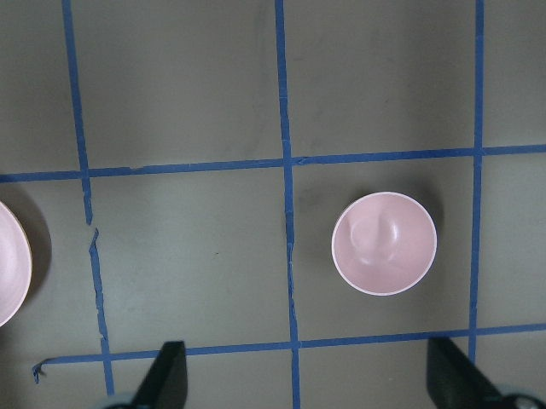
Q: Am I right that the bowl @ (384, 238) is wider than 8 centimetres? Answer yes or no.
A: yes
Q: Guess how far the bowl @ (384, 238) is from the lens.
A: 0.49 metres
